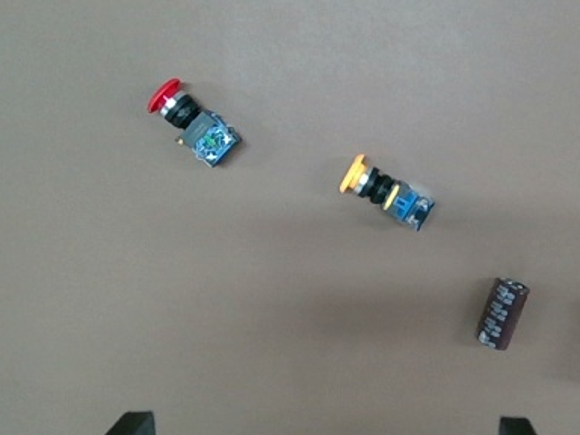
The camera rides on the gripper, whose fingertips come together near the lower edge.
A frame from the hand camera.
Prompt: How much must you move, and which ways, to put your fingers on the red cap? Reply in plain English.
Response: Head 15.6 cm left, 13.2 cm up and 35.4 cm forward.

